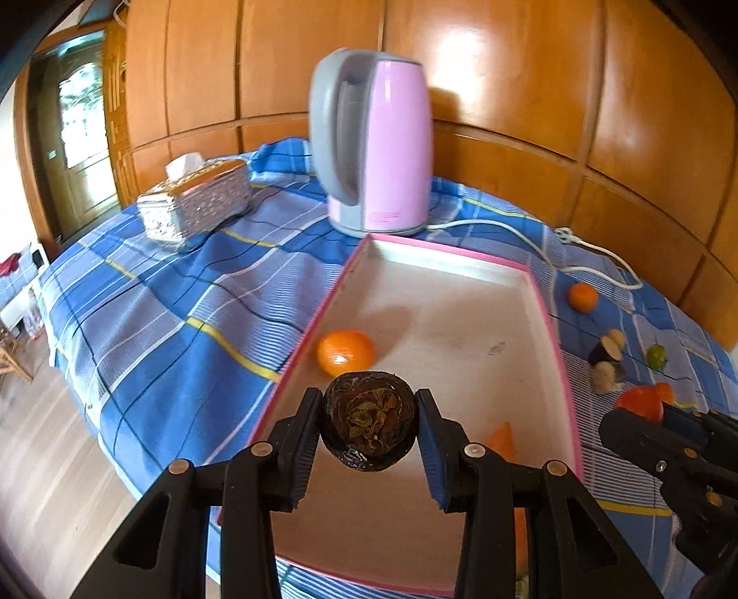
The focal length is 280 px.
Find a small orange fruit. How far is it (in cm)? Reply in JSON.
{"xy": [342, 352], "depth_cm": 18.2}
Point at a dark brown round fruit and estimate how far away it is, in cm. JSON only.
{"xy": [367, 421], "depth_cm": 10.0}
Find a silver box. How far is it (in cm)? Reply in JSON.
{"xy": [180, 211], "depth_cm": 30.4}
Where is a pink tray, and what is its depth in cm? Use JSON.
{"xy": [460, 323], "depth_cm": 24.7}
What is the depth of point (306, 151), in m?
0.528
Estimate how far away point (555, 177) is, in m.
0.379
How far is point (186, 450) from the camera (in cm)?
14.4
